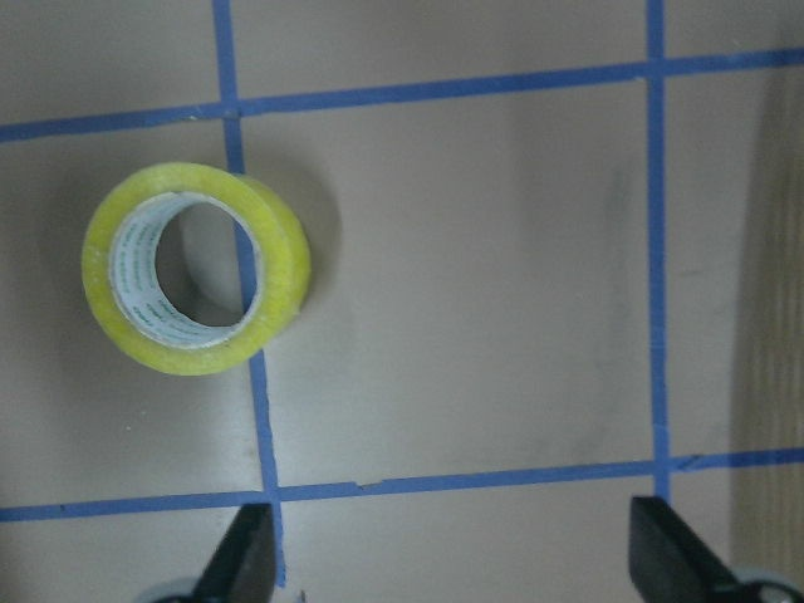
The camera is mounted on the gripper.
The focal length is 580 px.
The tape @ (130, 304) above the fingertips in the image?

yes

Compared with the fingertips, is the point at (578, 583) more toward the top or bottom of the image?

bottom

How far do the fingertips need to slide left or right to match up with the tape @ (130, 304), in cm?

left by 15.9

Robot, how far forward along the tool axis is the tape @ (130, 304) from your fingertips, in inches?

6.0

